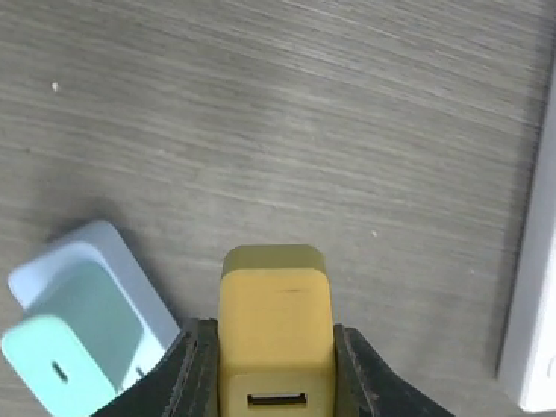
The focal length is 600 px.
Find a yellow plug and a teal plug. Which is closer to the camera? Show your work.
Yellow plug: pixel (278, 366), depth ~ 12.0 cm
Teal plug: pixel (71, 348), depth ~ 20.0 cm
Comparison: 12.0 < 20.0
Closer to the camera: yellow plug
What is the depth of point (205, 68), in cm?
24.8
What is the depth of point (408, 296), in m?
0.313
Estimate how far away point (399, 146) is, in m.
0.278
